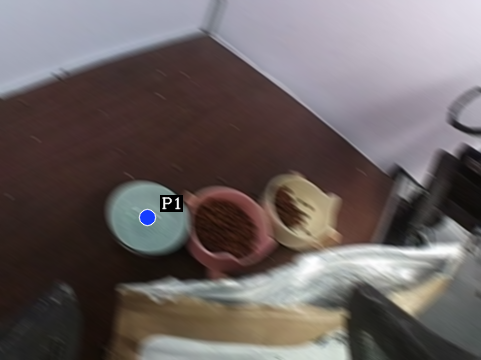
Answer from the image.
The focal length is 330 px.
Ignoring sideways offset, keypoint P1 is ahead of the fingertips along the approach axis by 30.0cm.
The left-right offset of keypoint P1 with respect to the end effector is 9.3cm to the left.
